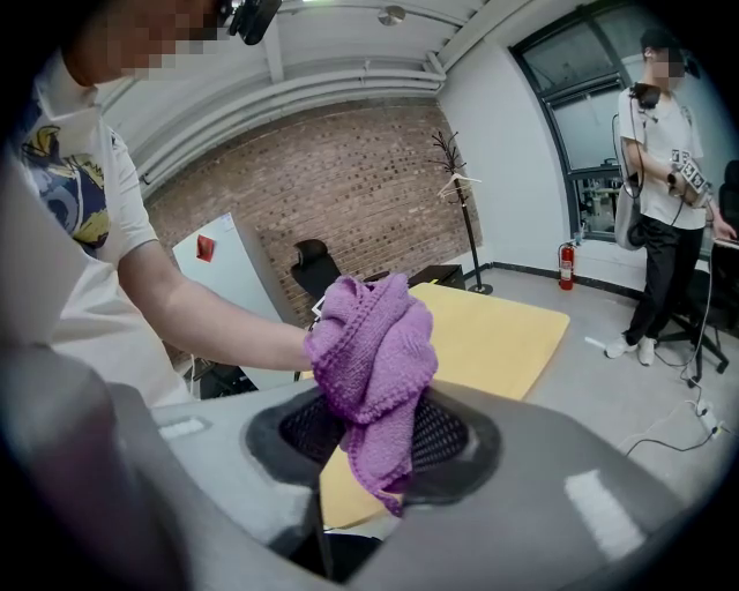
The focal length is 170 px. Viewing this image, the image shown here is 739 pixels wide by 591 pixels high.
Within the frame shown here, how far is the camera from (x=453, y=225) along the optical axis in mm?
2004

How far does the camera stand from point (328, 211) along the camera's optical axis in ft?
5.218

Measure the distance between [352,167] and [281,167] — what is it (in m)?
0.710

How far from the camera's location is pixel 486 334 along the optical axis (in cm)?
36.6

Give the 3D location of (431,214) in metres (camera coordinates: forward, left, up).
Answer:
(1.887, -0.679, 0.953)

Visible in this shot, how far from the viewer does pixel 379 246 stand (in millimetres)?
1824

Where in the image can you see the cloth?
(373, 345)

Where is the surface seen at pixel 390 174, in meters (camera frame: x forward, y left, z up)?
(1.652, -0.186, 1.294)

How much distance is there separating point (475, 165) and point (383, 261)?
1734mm

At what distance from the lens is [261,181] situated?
1.327 meters

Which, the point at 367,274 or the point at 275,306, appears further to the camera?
the point at 367,274

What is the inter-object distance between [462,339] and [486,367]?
4.04 inches

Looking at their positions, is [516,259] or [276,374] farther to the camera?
[516,259]

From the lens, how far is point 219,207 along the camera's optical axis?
1259 millimetres

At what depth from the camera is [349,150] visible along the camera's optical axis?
1.476 m

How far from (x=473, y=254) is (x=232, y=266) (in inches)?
83.96

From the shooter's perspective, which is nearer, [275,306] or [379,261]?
[275,306]

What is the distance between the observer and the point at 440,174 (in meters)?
1.789
